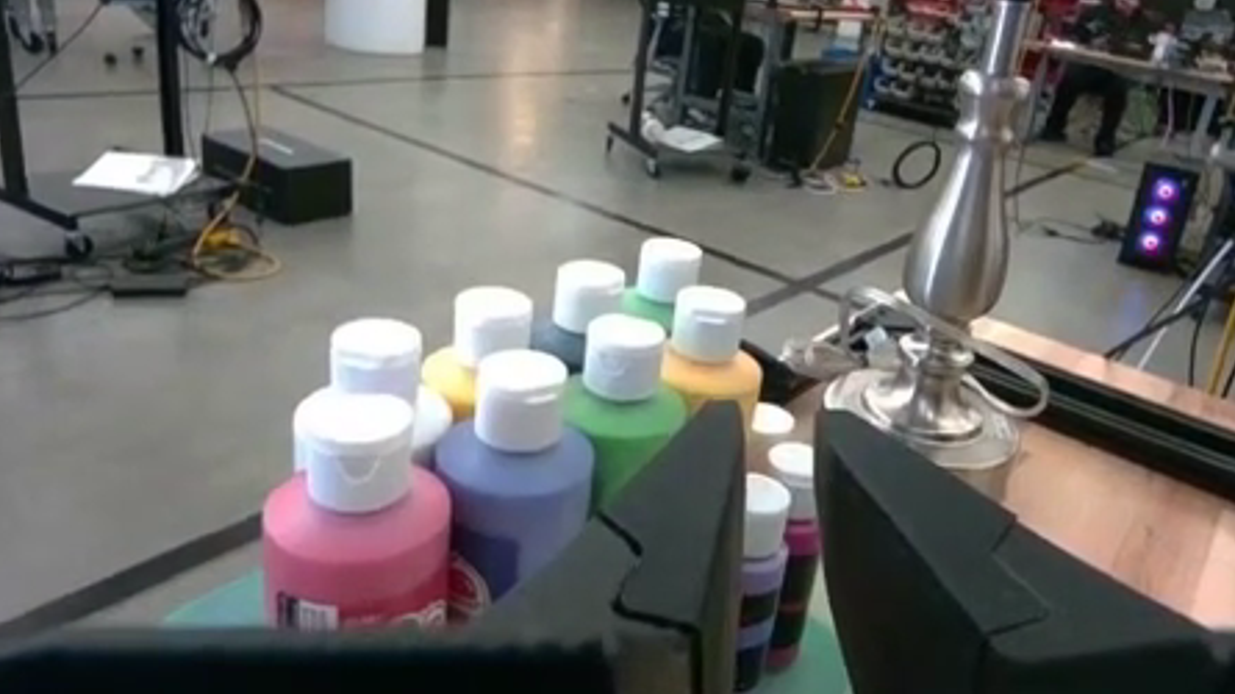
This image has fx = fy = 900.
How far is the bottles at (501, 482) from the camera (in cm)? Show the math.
Physical span ≈ 4.4 cm
Opposite edges: (447, 488), (590, 474)
Span in pixels = √((590 - 447)² + (488 - 474)²) = 144 px
Distance from the camera = focal length × physical span / span in pixels = 900 × 4.4 / 144 = 27.5 cm
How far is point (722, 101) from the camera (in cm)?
450.4
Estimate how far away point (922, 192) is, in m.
4.520
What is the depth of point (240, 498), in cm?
169.6
